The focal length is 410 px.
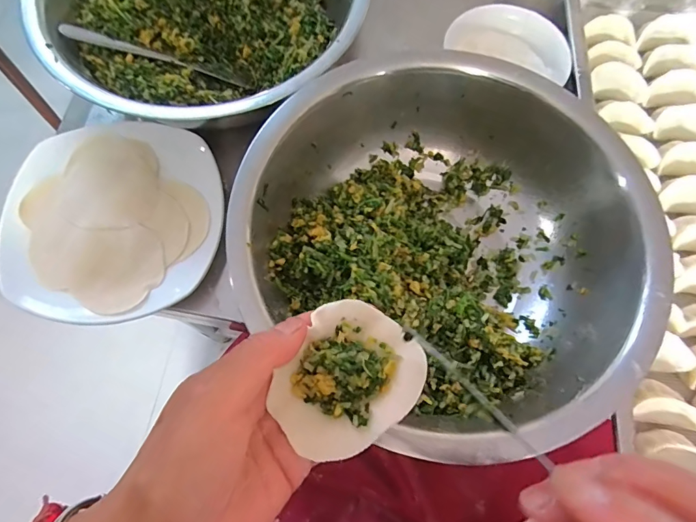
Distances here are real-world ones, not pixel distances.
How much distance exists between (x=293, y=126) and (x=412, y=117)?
11.2 cm

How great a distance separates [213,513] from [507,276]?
0.925 ft

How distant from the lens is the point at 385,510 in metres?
0.380

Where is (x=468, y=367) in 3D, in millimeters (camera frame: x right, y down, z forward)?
(82, 73, 286)

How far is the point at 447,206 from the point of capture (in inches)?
14.74

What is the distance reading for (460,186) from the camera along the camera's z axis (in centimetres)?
37.3

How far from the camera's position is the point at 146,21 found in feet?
1.210

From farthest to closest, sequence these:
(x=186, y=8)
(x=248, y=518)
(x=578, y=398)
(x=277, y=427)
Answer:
1. (x=186, y=8)
2. (x=578, y=398)
3. (x=277, y=427)
4. (x=248, y=518)

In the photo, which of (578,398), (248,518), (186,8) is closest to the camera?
(248,518)

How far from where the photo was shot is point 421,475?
1.177 feet

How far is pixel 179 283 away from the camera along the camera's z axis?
12.71 inches

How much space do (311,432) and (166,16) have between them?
0.388 metres

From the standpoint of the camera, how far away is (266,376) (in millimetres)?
179

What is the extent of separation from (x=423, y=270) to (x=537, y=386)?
0.358 feet

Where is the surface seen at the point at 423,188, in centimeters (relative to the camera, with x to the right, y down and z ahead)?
(6.6, -6.4, 37.0)

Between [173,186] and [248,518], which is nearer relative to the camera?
[248,518]

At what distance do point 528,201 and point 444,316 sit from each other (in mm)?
147

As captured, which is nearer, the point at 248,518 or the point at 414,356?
the point at 248,518

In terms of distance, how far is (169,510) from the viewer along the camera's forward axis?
14.4 cm

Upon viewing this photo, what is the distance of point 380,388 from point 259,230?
0.461ft

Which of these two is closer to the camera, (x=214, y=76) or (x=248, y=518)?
(x=248, y=518)

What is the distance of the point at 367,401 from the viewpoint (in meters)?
0.208

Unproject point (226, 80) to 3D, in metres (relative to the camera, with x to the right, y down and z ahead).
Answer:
(-0.119, -0.176, 0.393)
